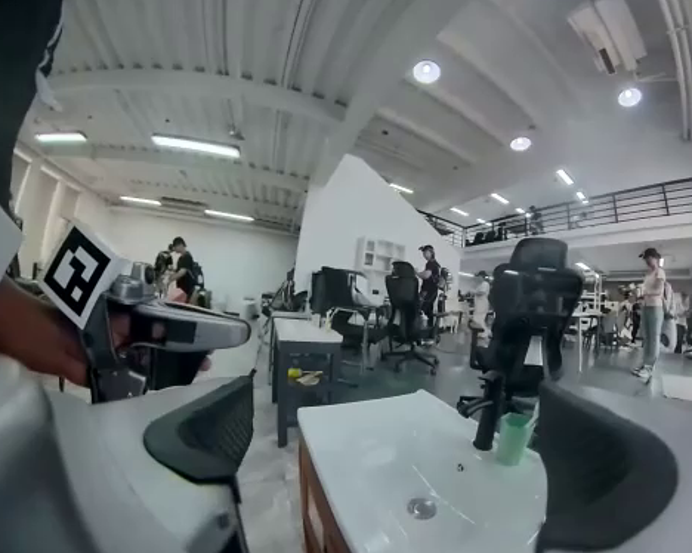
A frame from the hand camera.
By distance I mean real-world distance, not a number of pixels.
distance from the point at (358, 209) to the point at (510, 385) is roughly 4.05 m
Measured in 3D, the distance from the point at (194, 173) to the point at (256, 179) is 1.42 m.
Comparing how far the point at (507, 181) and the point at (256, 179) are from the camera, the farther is the point at (507, 181).
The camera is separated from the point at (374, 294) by 4.64 m.
